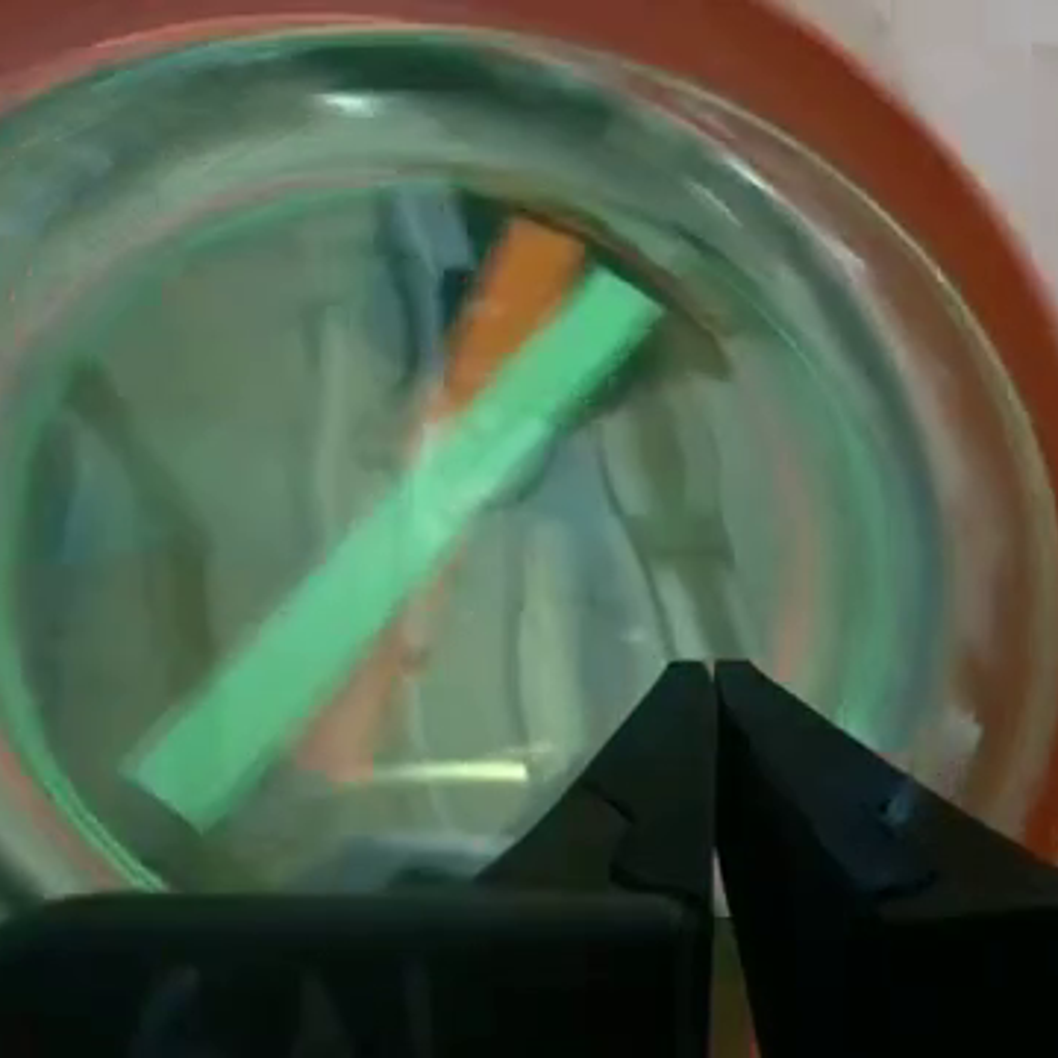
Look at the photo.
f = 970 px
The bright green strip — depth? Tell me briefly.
Around 0.126 m.
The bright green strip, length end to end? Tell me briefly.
It's about 0.101 m long.
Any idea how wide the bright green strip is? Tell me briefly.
Roughly 0.013 m.
